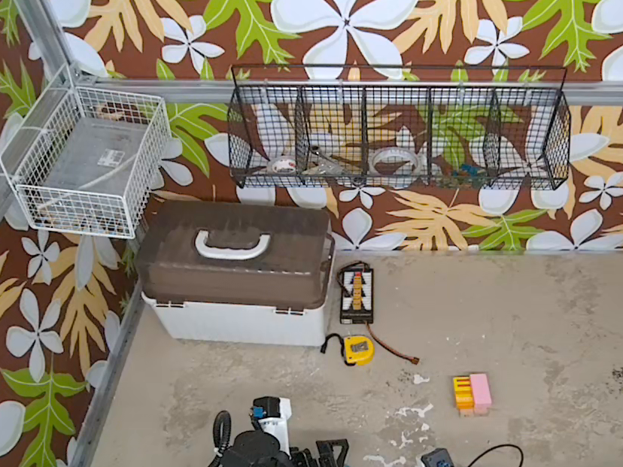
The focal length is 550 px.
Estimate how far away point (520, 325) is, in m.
1.110
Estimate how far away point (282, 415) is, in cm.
78.0
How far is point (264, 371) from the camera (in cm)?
104.1
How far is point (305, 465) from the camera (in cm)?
74.9
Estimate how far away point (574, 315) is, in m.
1.130
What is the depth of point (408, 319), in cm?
111.2
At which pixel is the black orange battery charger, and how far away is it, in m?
(356, 291), 1.142 m
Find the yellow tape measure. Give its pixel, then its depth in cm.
(360, 350), 104.4 cm
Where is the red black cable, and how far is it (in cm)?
(412, 359), 105.1 cm
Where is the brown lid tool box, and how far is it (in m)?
(237, 292), 0.973 m
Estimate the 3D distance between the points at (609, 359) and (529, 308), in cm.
18.4
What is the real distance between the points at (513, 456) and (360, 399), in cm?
28.5
